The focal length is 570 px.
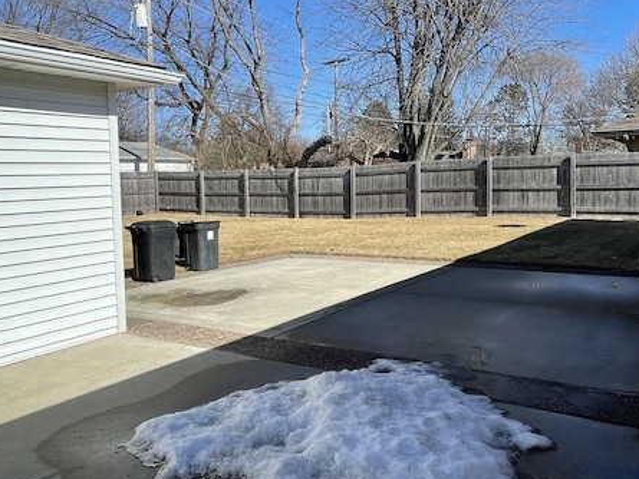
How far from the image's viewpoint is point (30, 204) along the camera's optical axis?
207 inches

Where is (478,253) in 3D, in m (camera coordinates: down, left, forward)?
(0.24, -2.92, 10.29)

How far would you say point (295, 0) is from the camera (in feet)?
105

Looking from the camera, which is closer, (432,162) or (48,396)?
(48,396)

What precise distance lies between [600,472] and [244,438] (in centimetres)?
187

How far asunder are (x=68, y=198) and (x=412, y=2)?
1988cm

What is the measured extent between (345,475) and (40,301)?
12.2 ft

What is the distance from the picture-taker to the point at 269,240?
1407cm

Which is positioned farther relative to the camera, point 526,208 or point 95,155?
point 526,208

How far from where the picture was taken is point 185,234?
32.6 feet

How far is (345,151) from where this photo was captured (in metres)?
33.7

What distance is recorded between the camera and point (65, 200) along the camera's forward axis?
5.51m

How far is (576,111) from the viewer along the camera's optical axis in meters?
38.2

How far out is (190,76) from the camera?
107 ft

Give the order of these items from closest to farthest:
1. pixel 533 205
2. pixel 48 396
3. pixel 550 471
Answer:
pixel 550 471, pixel 48 396, pixel 533 205

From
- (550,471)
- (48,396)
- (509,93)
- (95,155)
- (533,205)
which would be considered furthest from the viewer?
(509,93)

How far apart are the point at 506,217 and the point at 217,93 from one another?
21.9 metres

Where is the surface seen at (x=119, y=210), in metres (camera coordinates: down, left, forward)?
(-0.31, 2.04, 6.02)

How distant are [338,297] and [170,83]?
323cm

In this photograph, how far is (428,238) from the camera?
515 inches

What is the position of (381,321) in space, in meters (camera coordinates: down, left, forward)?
(0.84, -0.64, 5.92)

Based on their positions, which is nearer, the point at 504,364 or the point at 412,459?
the point at 412,459

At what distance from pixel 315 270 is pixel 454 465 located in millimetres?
6804
